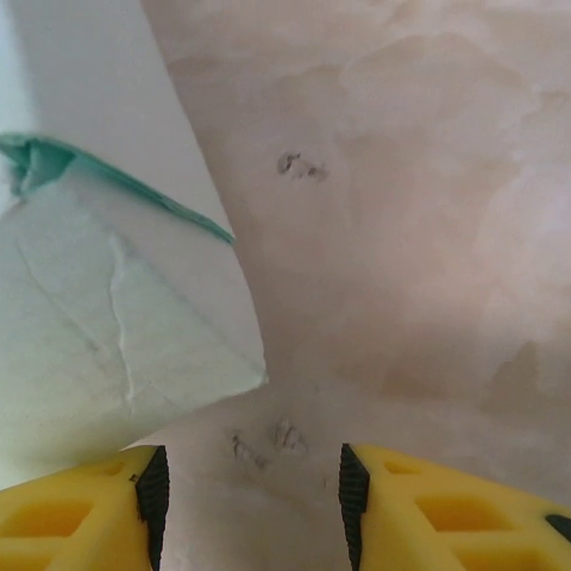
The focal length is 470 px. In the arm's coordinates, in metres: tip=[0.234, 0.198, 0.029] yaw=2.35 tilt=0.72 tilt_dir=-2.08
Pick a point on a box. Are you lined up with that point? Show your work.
Box: at (86, 334)
Going straight down, the gripper lands at: (274, 455)
Offset right in the picture ~ -0.014 m
Offset up in the picture ~ 0.021 m
Picture right, in the arm's axes = (cos(yaw), sin(yaw)) = (cos(2.35), sin(2.35)) = (-0.703, 0.711)
Picture up, in the arm's axes = (-sin(yaw), cos(yaw)) = (-0.711, -0.703)
Move = offset right * picture right + offset up * picture up = -0.014 * (-0.703, 0.711) + 0.021 * (-0.711, -0.703) = (-0.005, -0.025) m
Target = tip + move = (0.234, 0.198) + (-0.005, -0.025) = (0.229, 0.173) m
Length of the move = sqrt((-0.005)**2 + (-0.025)**2) = 0.025 m
Lined up (within 0.02 m)? 0.025 >= 0.02, so no
